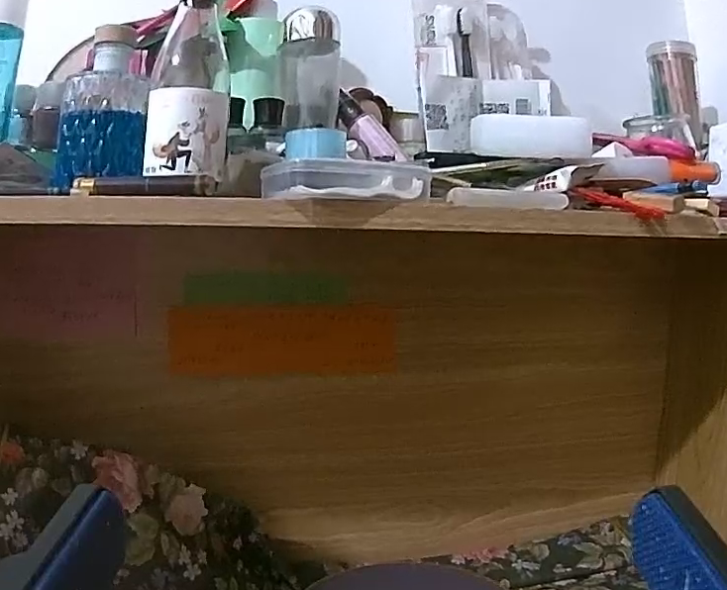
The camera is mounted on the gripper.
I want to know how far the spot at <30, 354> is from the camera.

49 centimeters

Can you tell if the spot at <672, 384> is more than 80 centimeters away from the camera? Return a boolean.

false

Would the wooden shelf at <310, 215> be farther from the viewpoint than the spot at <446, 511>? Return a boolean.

false

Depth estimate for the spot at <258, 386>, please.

54 centimeters

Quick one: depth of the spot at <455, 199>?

35 centimeters

